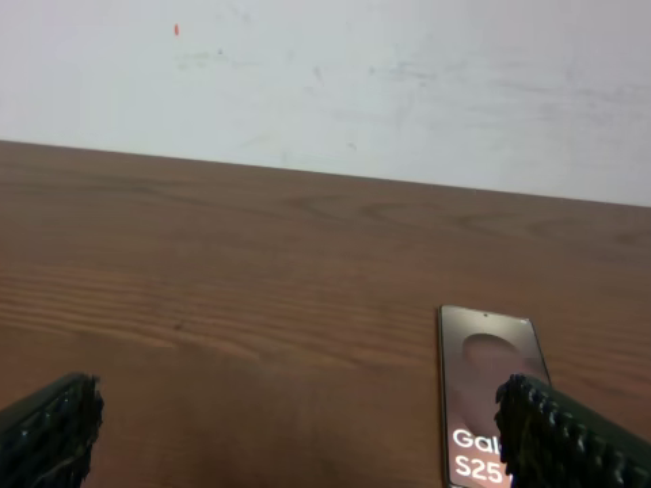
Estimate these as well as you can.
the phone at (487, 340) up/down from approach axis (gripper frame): 15.2 centimeters down.
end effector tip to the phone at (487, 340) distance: 29.9 centimeters.
